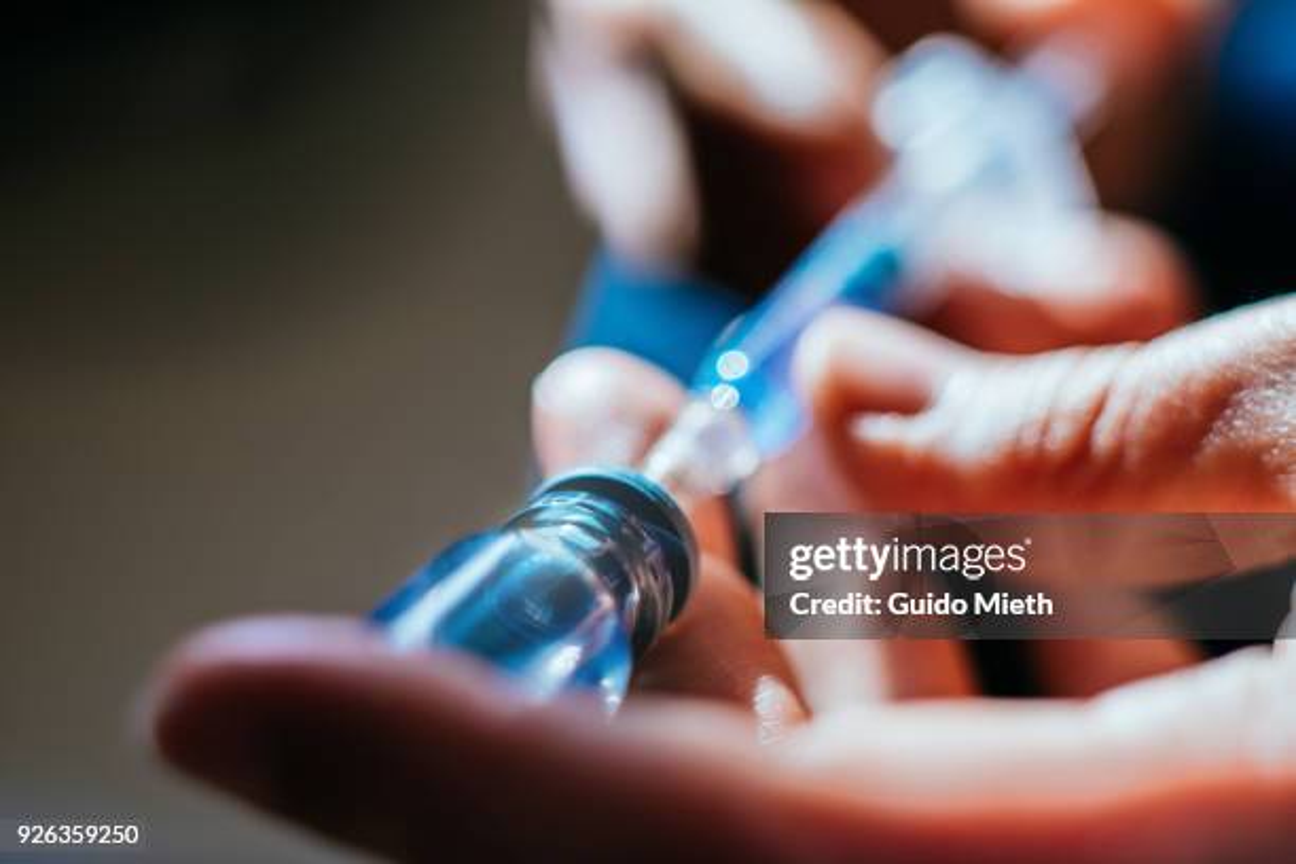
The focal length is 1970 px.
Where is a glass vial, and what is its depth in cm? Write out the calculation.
Pixel: (560, 585)
Opposite edges: (390, 640), (691, 543)
Span in pixels = √((691 − 390)² + (640 − 543)²) = 316 px
Real span ≈ 2.7 cm
Depth = focal length × real span / span in pixels = 1970 × 2.7 / 316 = 16.8 cm
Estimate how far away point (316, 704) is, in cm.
14.4
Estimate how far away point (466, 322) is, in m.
0.22
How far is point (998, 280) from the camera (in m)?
0.23
